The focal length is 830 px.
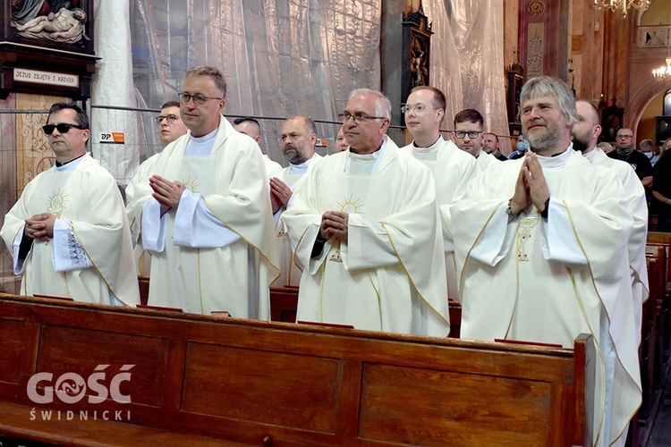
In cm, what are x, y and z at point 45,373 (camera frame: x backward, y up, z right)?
(-363, -66, -127)

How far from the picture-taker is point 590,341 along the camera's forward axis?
288cm

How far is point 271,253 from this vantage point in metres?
4.53

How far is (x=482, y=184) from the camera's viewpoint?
4.09 m

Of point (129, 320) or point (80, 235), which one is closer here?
point (129, 320)

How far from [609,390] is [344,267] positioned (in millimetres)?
1366

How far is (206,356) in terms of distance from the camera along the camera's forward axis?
11.0ft

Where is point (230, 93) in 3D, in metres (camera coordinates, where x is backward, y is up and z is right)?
(-8.99, 1.41, -1.14)

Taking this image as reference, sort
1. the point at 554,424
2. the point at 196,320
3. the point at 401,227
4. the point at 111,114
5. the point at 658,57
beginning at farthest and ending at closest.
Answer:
the point at 658,57
the point at 111,114
the point at 401,227
the point at 196,320
the point at 554,424

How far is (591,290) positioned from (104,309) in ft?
7.03

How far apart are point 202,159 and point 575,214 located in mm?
2028

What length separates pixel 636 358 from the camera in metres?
3.83

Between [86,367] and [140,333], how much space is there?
310 millimetres

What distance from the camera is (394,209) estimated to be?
13.9 feet

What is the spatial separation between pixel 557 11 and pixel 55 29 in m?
17.3

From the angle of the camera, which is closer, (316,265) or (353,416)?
(353,416)

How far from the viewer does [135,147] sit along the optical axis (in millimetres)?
7637

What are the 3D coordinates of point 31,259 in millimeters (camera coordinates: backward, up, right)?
(-4727, -207, -1734)

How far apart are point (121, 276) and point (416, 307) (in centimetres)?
174

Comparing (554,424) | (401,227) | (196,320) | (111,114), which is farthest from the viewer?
(111,114)

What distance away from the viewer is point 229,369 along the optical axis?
10.8ft

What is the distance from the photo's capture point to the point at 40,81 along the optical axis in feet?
22.4

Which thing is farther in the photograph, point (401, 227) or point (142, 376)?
point (401, 227)
